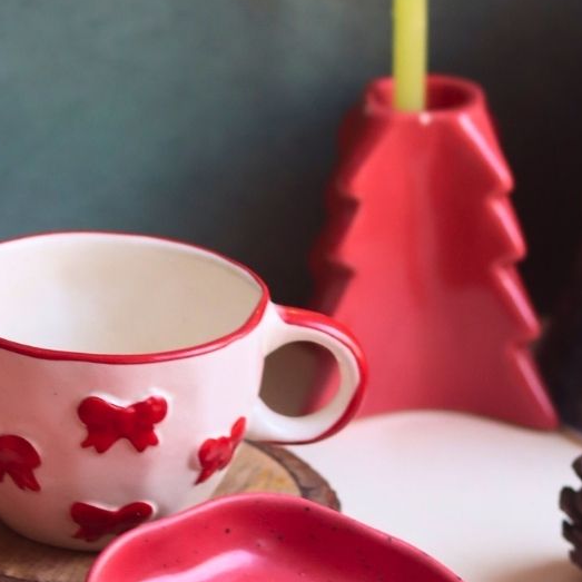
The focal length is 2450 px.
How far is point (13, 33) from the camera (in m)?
0.824
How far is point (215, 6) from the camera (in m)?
0.834
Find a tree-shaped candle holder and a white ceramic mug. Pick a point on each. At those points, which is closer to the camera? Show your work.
Tree-shaped candle holder: pixel (432, 257), depth: about 80.3 cm
White ceramic mug: pixel (114, 377), depth: about 62.4 cm
Depths: 62.4 < 80.3
Closer: white ceramic mug
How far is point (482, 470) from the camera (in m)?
0.775
